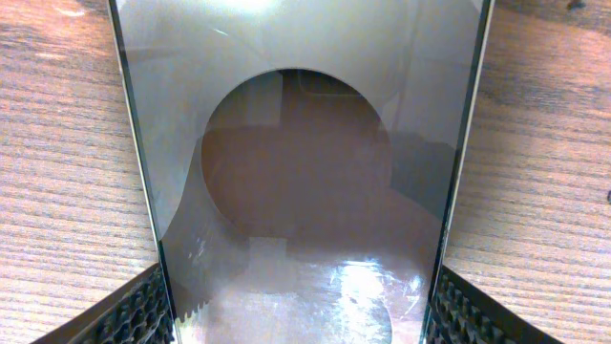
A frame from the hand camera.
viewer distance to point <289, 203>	8.1 centimeters
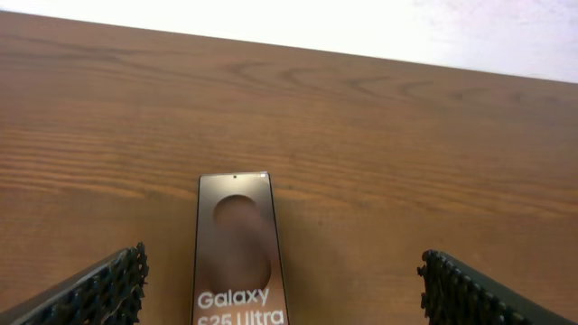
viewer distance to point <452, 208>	35.2 centimeters
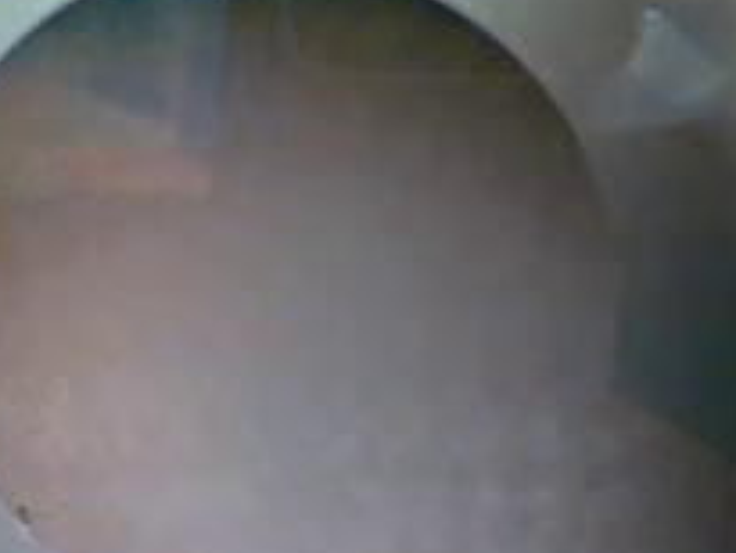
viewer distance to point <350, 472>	8.0 centimeters
